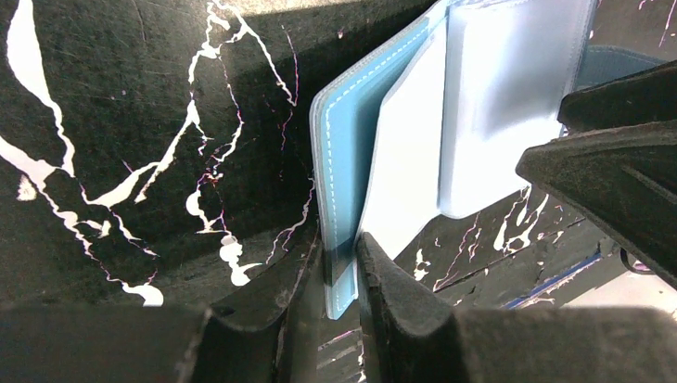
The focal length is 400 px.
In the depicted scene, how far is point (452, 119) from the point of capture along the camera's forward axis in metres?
0.161

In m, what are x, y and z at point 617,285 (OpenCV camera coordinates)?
(0.318, 0.107, 0.448)

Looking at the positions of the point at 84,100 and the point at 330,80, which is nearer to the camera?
the point at 84,100

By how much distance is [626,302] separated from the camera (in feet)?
1.702

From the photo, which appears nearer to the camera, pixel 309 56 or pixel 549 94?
pixel 309 56

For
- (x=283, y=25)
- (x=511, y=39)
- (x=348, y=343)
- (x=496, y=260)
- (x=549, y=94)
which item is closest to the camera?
(x=283, y=25)

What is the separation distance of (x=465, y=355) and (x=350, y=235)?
0.104 meters

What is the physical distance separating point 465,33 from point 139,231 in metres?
0.129

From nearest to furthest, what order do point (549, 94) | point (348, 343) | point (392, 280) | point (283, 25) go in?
point (392, 280), point (283, 25), point (549, 94), point (348, 343)

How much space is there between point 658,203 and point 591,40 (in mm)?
103

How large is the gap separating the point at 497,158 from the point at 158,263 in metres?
0.150

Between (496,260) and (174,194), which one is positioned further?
(496,260)

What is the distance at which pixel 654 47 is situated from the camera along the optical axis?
8.67 inches

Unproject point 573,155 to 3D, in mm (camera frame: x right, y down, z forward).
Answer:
(81, -12, 135)

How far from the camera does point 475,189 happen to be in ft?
0.623

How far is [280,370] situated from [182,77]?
0.085 metres

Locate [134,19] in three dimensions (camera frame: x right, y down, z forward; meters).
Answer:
(-0.051, -0.043, 0.099)

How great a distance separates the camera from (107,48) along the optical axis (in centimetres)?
10.0

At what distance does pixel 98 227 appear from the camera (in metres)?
0.124

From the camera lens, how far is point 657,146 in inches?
4.61

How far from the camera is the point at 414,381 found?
0.052 m

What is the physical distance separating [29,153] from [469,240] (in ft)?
0.690

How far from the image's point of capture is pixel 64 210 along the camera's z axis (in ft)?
0.382
